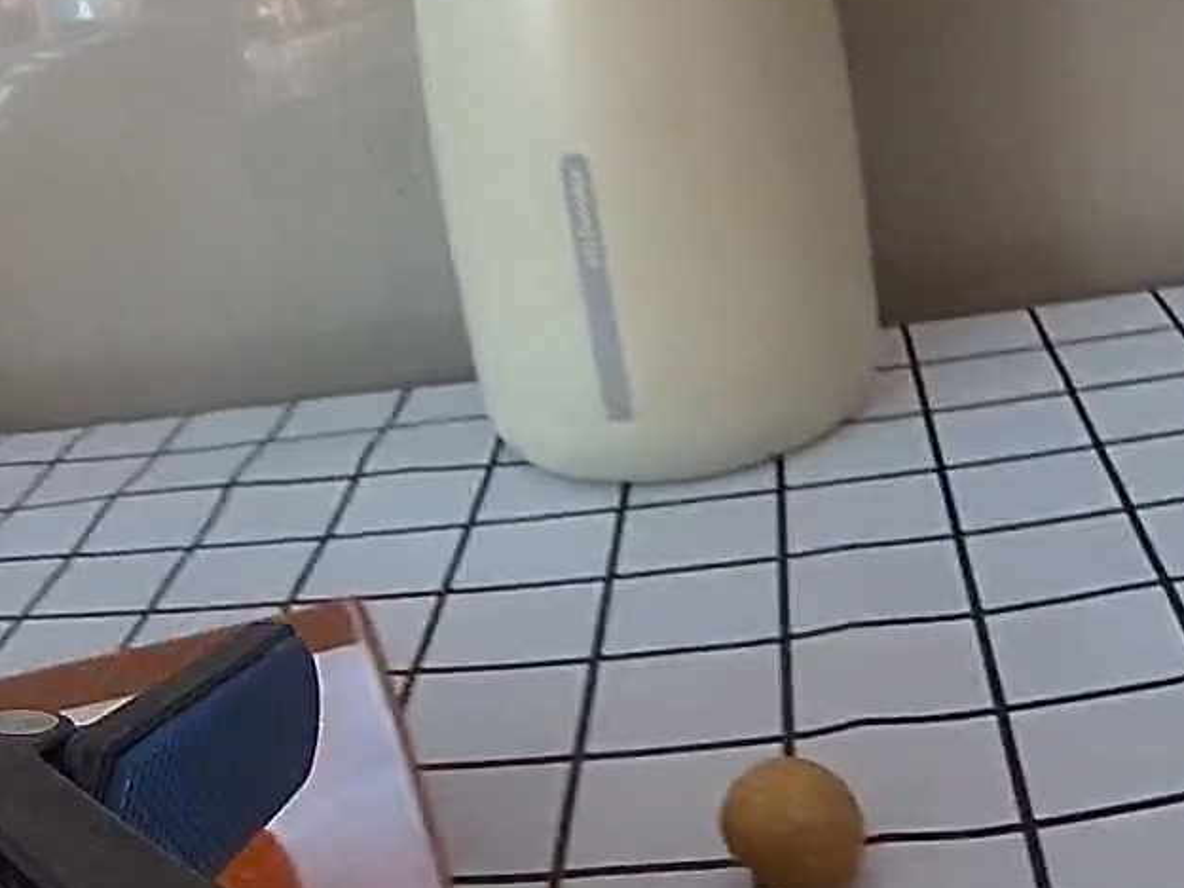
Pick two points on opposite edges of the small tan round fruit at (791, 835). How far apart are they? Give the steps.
Actual span ≈ 2.4 cm
Edge pixels: (748, 868), (850, 791)
Apparent span = √((850 − 748)² + (868 − 791)²) = 128 px
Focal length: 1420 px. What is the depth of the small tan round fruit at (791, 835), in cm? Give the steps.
Depth = focal length × actual span / apparent span = 1420 × 2.4 / 128 = 26.6 cm
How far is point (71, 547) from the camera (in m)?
0.434
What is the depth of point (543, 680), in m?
0.340
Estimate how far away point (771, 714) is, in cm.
31.5
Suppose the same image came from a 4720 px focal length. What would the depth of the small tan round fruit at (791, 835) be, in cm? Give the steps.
Depth = focal length × actual span / apparent span = 4720 × 2.4 / 128 = 88.5 cm
